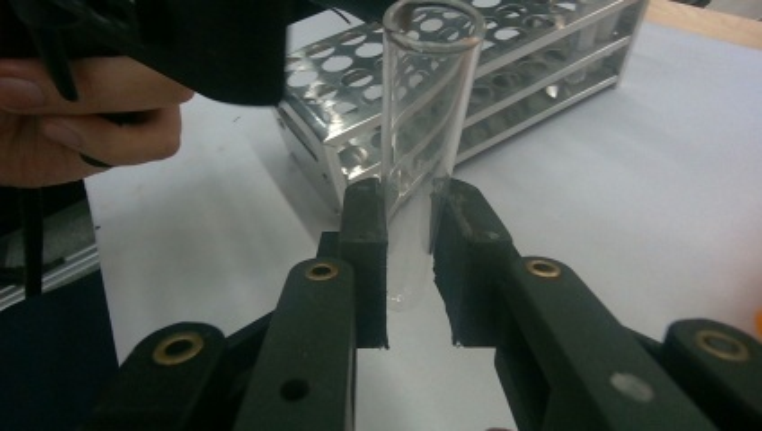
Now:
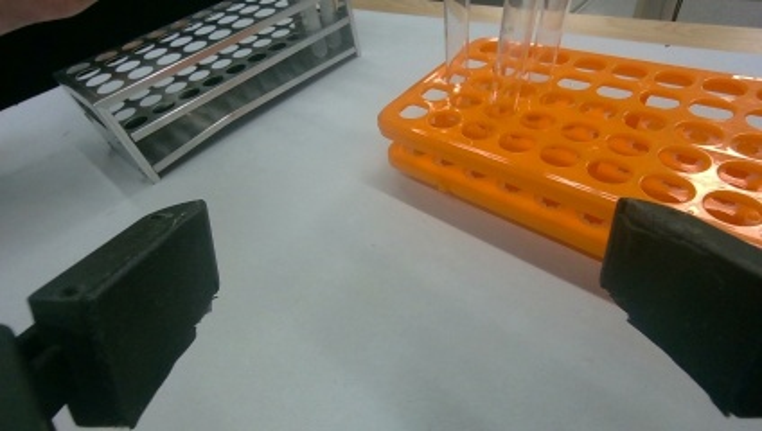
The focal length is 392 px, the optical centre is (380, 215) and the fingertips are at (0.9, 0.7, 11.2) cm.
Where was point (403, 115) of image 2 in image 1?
out of view
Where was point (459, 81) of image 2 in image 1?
out of view
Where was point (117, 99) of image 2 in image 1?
[348, 137]
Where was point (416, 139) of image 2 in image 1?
out of view
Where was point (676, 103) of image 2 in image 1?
out of view
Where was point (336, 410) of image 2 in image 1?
out of view
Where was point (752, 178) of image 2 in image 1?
out of view
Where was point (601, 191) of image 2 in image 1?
out of view
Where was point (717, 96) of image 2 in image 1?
out of view
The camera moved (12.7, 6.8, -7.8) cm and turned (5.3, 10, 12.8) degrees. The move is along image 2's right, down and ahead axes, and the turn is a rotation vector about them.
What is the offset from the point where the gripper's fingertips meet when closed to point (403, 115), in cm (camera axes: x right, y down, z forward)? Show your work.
Same point in image 1: out of view, so can't triangulate
Depth ~ 25.2 cm
Right of the camera = (x - centre x) * depth / focal length = (403 - 380) * 25.2 / 392 = 1.5 cm
Down from the camera = (y - centre y) * depth / focal length = (115 - 215) * 25.2 / 392 = -6.4 cm
Offset = (right, down, depth) - fingertips = (1.5, -6.4, 25.2) - (0.9, 0.7, 11.2) = (0.6, -7.1, 14.0) cm
Between the fingers? no
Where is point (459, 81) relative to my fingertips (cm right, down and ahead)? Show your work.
Same point in image 1: out of view, so can't triangulate
Depth ~ 25.0 cm
Right of the camera = (x - centre x) * depth / focal length = (459 - 380) * 25.0 / 392 = 5.0 cm
Down from the camera = (y - centre y) * depth / focal length = (81 - 215) * 25.0 / 392 = -8.5 cm
Offset = (right, down, depth) - fingertips = (5.0, -8.5, 25.0) - (0.9, 0.7, 11.2) = (4.1, -9.2, 13.8) cm
Between the fingers? no
